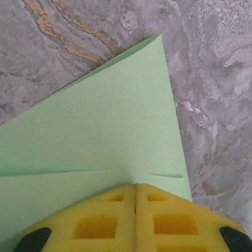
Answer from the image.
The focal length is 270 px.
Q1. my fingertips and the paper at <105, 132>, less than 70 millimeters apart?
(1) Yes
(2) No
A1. (1)

